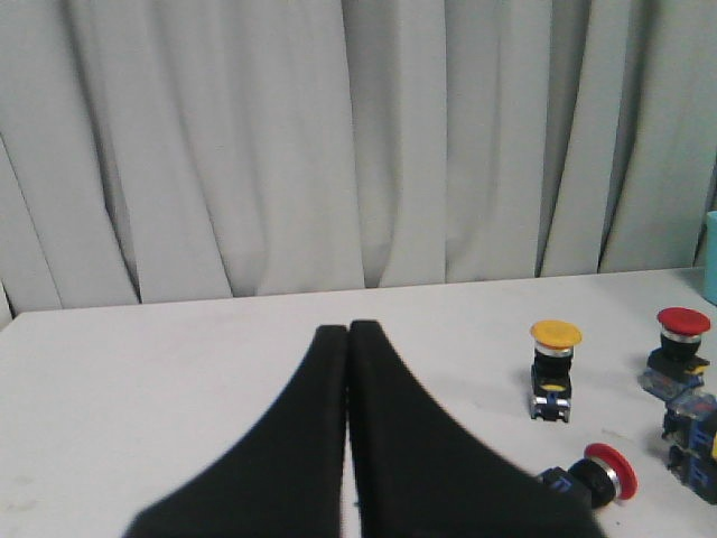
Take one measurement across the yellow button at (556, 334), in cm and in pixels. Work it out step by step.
Physical size ≈ 3.7 cm
Edges: (531, 334), (580, 334)
Apparent size = 580 - 531 = 49 px
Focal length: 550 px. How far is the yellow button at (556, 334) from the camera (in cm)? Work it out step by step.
Distance from the camera = focal length × physical size / apparent size = 550 × 3.7 / 49 = 41.5 cm
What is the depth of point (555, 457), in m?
0.419
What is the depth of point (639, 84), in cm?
62.7
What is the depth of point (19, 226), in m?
0.614
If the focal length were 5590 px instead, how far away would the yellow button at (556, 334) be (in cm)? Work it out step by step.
Distance from the camera = focal length × physical size / apparent size = 5590 × 3.7 / 49 = 422.1 cm
